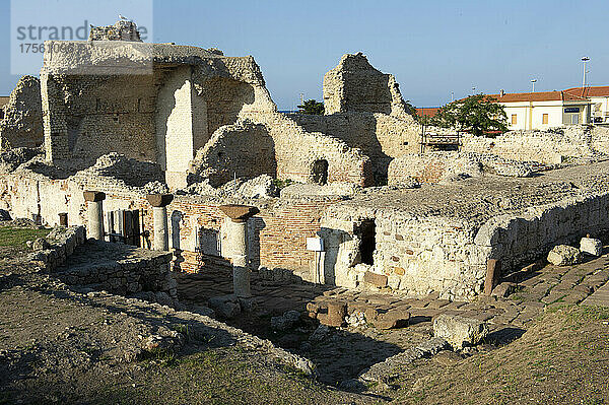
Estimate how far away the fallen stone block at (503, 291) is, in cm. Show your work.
Opposite edges: (493, 297), (514, 283)
Physical span ≈ 37.6 cm
Span in pixels = √((514 - 493)² + (297 - 283)²) = 25 px
Focal length ≈ 620 px
Depth = focal length · physical span / span in pixels = 620 · 37.6 / 25 = 932.5 cm
